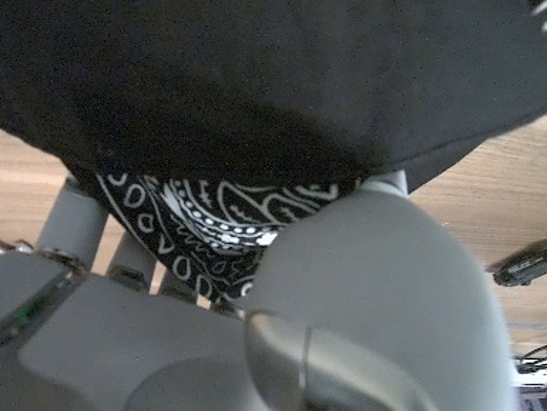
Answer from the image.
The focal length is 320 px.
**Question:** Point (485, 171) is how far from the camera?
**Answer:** 25.7 centimeters

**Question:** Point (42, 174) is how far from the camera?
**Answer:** 19.9 centimeters

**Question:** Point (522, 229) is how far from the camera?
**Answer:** 31.5 centimeters

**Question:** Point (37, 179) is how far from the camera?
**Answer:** 20.1 centimeters

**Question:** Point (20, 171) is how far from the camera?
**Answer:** 19.4 centimeters

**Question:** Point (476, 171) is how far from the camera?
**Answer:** 25.6 centimeters

